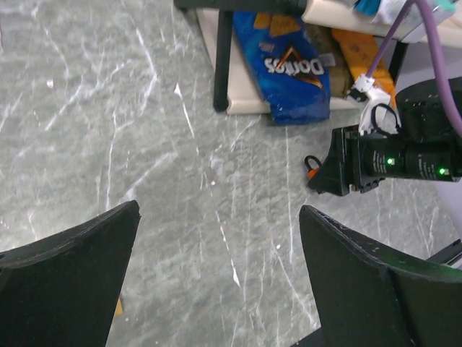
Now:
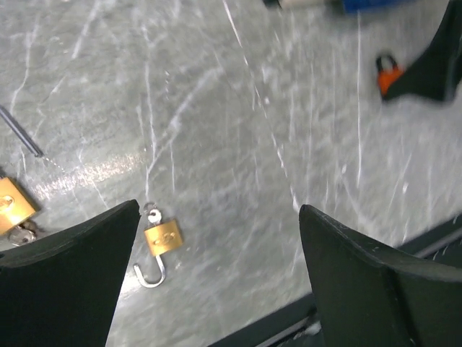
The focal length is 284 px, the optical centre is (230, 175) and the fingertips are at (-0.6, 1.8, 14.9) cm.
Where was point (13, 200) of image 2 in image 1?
out of view
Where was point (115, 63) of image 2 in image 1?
[84, 139]
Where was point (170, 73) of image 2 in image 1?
[132, 152]
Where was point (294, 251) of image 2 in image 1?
[234, 326]
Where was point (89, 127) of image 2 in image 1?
[46, 190]
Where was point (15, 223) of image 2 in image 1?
out of view
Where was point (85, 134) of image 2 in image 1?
[41, 196]
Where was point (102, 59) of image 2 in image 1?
[72, 134]
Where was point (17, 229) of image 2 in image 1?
out of view
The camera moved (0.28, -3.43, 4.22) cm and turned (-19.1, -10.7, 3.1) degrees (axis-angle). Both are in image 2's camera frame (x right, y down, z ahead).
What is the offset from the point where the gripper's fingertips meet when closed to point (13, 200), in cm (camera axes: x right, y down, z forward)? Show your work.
Same point in image 1: out of view, so can't triangulate
Estimated depth ≈ 27.8 cm
Right of the camera ≈ -21.6 cm
Down from the camera ≈ 2.5 cm
From the fingertips = (right, down, depth) - fingertips = (-21.6, 2.5, 27.8) - (-0.6, 1.8, 14.9) = (-21.0, 0.7, 12.9) cm
Would closing now pinch that exact spot? no
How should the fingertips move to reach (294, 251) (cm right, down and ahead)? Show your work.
Same point in image 1: (234, 326)
Lens distortion: small
Corrected for the turn = (234, 326) rotated by (19.1, 10.7, -3.1) degrees = (290, 219)
Disparity in y = 219 - 251 = -32 px
Pixels from centre = 219 - 175 = 44 px
Depth = (focal length · move down - pixels from centre · move ahead) / disparity = (284 · (-3.43) - 44 · 4.22) / (-32) = (-974.12 - 185.68) / (-32) = -1159.8 / (-32) = 36.2 cm
Right of the camera ≈ 8.3 cm
Down from the camera ≈ 9.8 cm
From the fingertips = (right, down, depth) - fingertips = (8.3, 9.8, 36.2) - (-0.6, 1.8, 14.9) = (8.9, 8.0, 21.3) cm
Would closing now pinch that exact spot? no
